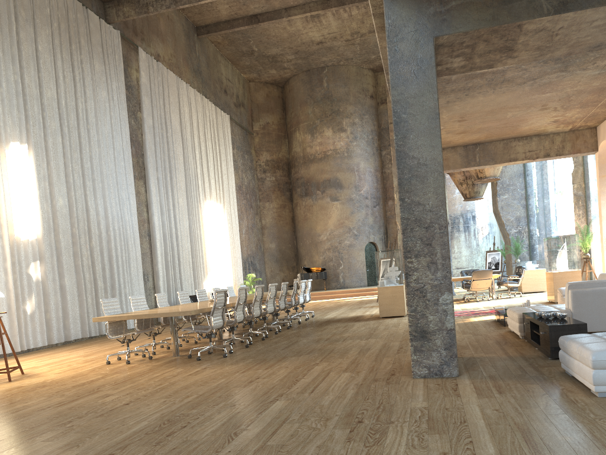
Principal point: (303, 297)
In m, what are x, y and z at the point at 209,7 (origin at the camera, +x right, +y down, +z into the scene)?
(-3.56, -10.99, 19.73)

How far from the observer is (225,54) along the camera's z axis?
23.9 meters

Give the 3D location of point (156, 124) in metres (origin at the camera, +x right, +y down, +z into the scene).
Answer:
(-4.75, -5.64, 16.88)

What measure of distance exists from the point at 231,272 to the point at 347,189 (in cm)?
803

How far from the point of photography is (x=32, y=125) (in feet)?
37.5

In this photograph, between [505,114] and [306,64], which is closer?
[505,114]

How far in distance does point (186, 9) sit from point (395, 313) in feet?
49.7

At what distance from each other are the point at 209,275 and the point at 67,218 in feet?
26.6

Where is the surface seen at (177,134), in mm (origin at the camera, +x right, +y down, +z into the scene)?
(-4430, -5788, 18406)

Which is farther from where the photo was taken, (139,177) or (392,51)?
(139,177)

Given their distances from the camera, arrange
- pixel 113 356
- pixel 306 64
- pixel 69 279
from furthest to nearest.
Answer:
pixel 306 64 → pixel 69 279 → pixel 113 356

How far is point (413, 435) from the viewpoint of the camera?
342 cm

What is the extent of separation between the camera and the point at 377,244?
27023mm

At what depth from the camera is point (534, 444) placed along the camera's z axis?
10.1 feet

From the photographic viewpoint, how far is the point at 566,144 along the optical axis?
1170 cm

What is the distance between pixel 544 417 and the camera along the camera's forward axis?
355 centimetres

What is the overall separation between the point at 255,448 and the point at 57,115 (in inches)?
460

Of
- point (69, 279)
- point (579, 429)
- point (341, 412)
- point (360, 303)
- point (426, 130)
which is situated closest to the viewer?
point (579, 429)

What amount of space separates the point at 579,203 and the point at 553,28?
40.0 ft

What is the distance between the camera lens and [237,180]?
2447 centimetres

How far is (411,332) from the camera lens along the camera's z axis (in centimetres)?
516

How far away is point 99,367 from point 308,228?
66.5 ft
